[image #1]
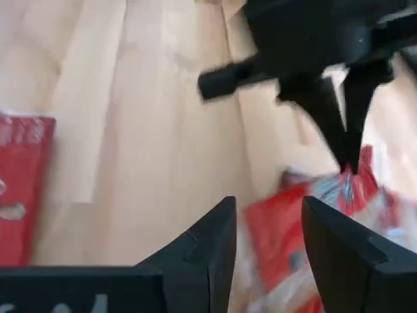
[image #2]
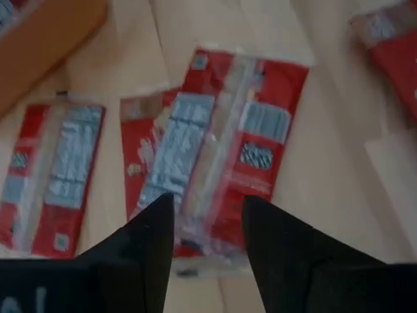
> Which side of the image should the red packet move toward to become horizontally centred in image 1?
Right
